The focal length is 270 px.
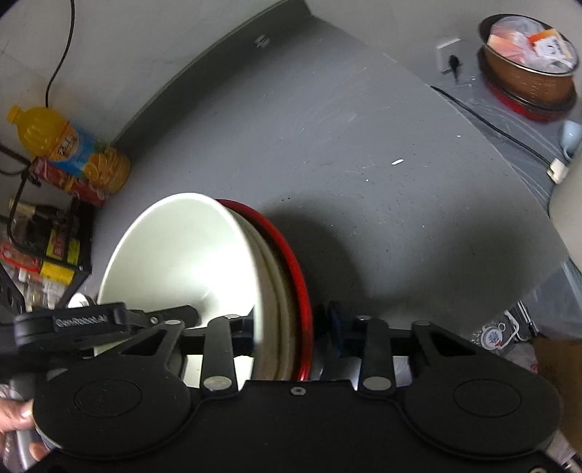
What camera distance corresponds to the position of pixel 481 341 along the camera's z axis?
480mm

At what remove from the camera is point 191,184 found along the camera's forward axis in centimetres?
31.6

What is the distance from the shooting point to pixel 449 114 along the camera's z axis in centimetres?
20.6

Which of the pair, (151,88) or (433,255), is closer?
(433,255)

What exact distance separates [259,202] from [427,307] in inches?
7.03

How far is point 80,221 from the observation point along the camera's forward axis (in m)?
0.426

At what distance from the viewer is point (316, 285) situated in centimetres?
21.4

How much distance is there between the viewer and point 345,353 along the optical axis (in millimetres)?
102

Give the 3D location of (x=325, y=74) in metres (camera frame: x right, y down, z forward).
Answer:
(0.027, -0.199, 0.281)

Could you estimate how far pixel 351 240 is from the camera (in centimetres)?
21.3

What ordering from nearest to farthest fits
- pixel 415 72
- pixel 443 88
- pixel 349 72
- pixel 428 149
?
1. pixel 428 149
2. pixel 349 72
3. pixel 443 88
4. pixel 415 72

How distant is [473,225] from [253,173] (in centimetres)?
21.4

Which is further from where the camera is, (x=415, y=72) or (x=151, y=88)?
(x=415, y=72)

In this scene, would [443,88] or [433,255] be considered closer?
[433,255]

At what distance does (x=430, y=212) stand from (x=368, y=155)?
76 millimetres

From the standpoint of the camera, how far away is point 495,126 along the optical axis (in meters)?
0.396

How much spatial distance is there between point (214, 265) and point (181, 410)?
0.152 metres

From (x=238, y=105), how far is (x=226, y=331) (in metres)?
0.328

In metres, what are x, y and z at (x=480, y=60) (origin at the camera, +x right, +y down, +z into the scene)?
(0.359, -0.365, 0.367)

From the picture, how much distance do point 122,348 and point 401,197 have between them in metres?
0.206

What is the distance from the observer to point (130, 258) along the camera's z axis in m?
0.165

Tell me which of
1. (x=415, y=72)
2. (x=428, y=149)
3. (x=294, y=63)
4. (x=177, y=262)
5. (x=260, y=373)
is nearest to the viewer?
(x=260, y=373)

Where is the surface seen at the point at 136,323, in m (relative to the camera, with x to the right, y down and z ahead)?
(-0.112, 0.055, 0.152)
